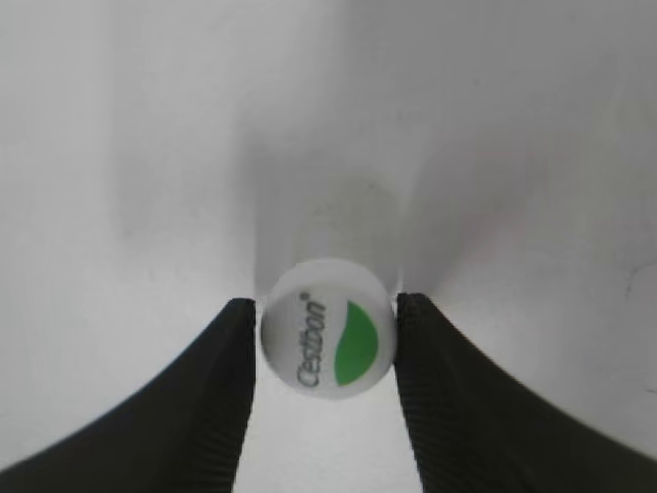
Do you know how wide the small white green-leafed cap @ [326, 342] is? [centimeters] 3.0 cm
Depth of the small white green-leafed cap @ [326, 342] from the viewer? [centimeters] 10.9 cm
